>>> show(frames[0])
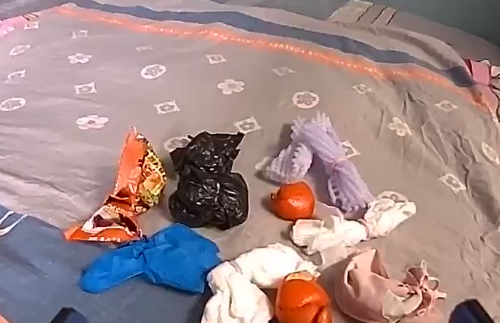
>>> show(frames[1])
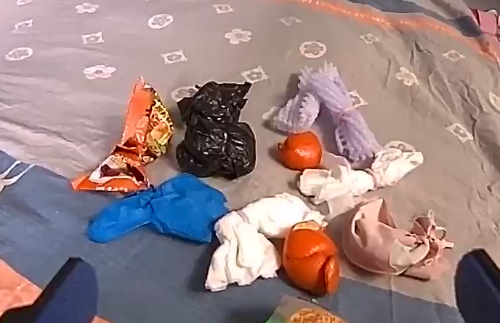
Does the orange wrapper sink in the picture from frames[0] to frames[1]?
No
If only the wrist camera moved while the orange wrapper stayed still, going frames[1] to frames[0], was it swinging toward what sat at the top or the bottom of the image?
The top
